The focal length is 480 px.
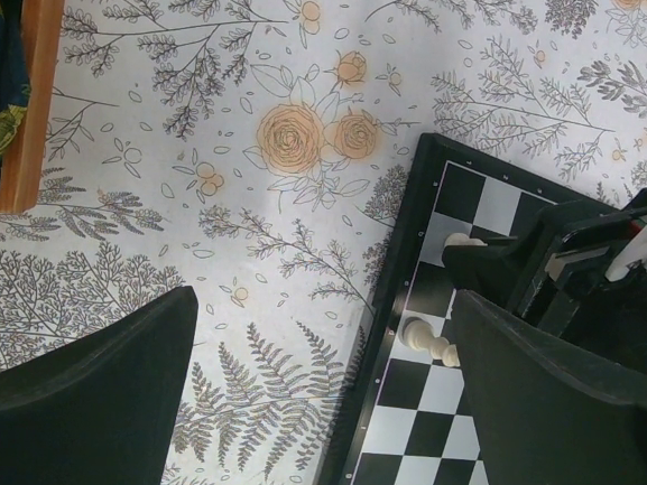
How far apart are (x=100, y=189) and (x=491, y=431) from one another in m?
0.212

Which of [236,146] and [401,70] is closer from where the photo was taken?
[236,146]

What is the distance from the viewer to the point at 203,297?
26.9 cm

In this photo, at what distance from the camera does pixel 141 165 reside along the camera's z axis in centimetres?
24.8

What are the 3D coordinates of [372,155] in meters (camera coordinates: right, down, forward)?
(0.030, -0.053, 0.293)

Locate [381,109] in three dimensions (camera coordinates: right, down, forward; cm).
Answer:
(3.5, -8.1, 29.1)

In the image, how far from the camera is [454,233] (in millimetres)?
303

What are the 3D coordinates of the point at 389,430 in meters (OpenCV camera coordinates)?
(0.042, 0.121, 0.308)

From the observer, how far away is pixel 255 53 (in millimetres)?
260

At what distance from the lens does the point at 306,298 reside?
0.292 metres

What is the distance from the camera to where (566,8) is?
331mm

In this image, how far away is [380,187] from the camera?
29.9cm

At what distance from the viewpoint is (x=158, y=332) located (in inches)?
4.53

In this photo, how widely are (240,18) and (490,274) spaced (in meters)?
0.188

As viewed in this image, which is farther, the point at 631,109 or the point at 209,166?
the point at 631,109

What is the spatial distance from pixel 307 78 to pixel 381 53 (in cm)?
5.0

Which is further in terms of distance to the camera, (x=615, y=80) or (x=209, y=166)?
(x=615, y=80)

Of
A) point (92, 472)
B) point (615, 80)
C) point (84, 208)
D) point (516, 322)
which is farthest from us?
point (615, 80)

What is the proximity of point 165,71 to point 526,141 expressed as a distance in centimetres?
24.1

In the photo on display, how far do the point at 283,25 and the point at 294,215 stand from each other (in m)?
0.105

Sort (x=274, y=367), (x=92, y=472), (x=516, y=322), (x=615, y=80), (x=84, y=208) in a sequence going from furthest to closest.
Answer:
(x=615, y=80) > (x=274, y=367) > (x=84, y=208) > (x=516, y=322) > (x=92, y=472)

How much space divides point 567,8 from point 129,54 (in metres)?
0.293

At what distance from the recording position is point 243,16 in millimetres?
255
